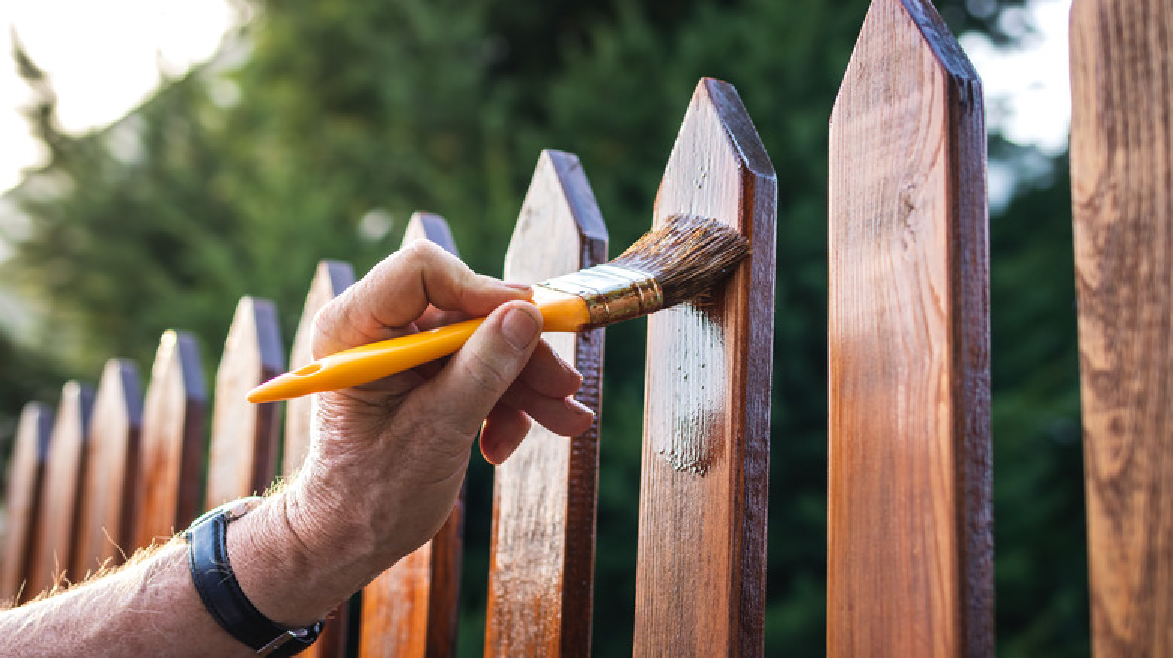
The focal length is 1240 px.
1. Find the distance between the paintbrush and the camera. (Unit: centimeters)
52.0
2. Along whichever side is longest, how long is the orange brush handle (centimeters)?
14.2
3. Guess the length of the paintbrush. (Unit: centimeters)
22.4
